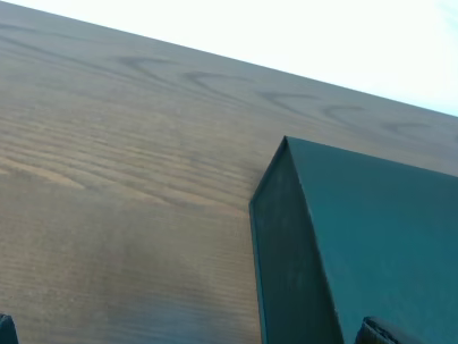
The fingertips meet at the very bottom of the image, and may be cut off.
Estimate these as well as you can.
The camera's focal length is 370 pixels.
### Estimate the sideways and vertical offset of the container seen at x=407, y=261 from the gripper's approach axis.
The gripper should go 13.2 cm right and 5.2 cm down.

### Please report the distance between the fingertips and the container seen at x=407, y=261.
I estimate 17.8 cm.

